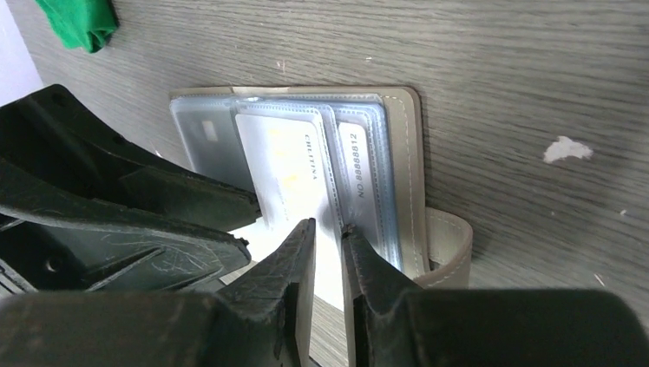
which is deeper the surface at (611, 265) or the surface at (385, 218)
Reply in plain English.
The surface at (385, 218) sits farther back.

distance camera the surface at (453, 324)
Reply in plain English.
Somewhere near 32 mm.

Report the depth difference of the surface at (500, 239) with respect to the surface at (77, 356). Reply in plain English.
By about 82 mm.

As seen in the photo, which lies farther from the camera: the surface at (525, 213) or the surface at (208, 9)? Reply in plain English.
The surface at (208, 9) is the more distant one.

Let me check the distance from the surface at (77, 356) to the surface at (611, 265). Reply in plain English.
Straight line: 113 mm.

